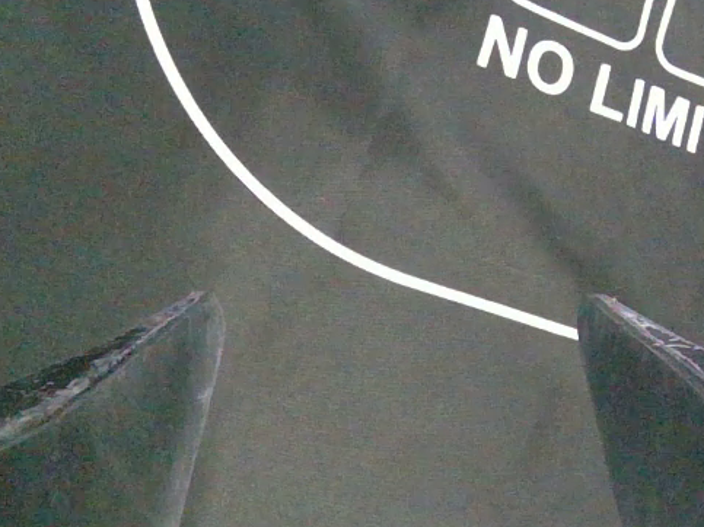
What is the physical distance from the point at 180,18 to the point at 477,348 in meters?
0.166

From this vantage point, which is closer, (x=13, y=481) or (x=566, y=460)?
(x=13, y=481)

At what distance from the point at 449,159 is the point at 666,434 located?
164 millimetres

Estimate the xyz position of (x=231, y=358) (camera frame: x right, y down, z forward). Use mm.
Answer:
(-43, 34, 230)

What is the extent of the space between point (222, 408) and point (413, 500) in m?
0.082

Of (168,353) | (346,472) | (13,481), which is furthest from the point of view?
(346,472)

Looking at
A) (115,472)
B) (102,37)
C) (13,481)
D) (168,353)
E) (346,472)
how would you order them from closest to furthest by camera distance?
(13,481) → (115,472) → (168,353) → (102,37) → (346,472)

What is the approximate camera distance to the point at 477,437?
0.249 m

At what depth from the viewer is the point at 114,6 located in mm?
219

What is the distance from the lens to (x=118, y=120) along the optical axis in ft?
0.724

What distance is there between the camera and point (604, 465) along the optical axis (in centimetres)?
26.1

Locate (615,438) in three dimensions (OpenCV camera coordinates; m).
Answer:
(0.052, 0.035, 0.122)

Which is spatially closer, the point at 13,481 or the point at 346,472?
the point at 13,481

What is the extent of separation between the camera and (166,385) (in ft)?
0.396

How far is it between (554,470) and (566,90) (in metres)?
0.159

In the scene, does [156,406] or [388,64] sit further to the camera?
[388,64]

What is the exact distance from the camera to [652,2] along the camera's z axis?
261 millimetres

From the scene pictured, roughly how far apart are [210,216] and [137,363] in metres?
0.124

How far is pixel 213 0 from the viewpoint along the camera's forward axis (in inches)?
8.88

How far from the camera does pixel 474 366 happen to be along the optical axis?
0.249 meters

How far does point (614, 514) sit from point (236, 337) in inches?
6.94

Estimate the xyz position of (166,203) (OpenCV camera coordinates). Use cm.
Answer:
(-6.4, -2.1, 22.4)

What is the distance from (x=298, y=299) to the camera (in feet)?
0.769
